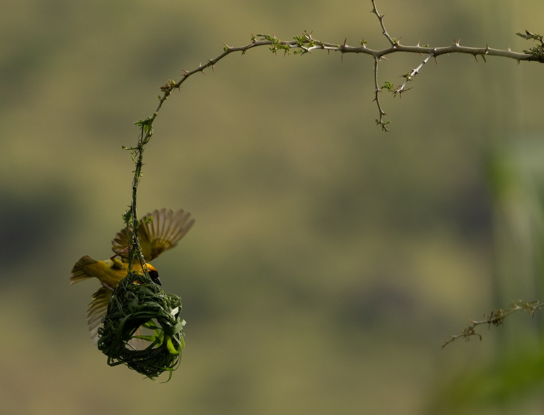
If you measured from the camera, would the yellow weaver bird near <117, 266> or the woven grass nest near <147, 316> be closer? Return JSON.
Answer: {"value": "woven grass nest"}
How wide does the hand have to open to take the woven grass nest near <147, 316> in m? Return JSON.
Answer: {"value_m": 0.11}
